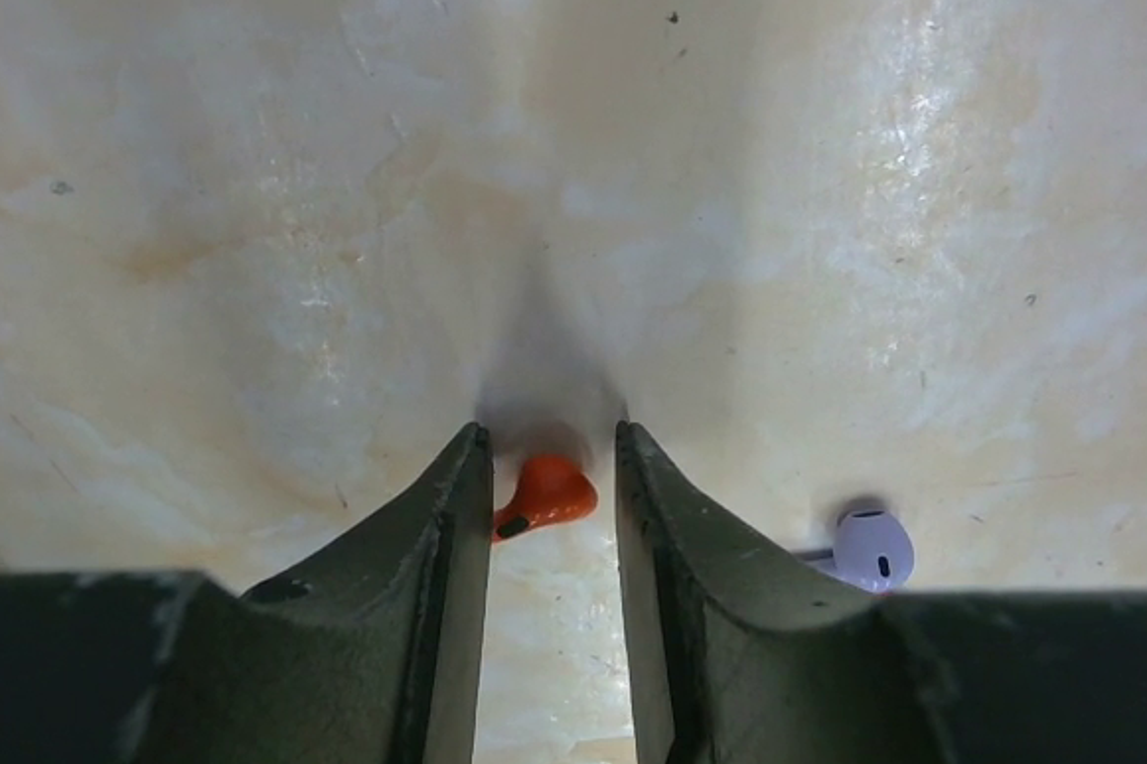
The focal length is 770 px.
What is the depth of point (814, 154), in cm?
12.5
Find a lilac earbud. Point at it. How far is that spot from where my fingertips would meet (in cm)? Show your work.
Where the fingertips would meet: at (555, 444), depth ≈ 14.9 cm
Lilac earbud: at (871, 559), depth ≈ 15.3 cm
Ahead = object depth - fingertip depth = 15.3 - 14.9 = 0.4 cm
Right of the fingertips ≈ 6.3 cm
Down from the fingertips ≈ 2.4 cm
Straight-line distance = √(ahead² + right² + down²) = √(0.4² + 6.3² + 2.4²) = 6.8 cm
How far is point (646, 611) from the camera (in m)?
0.086
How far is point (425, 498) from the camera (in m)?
0.104
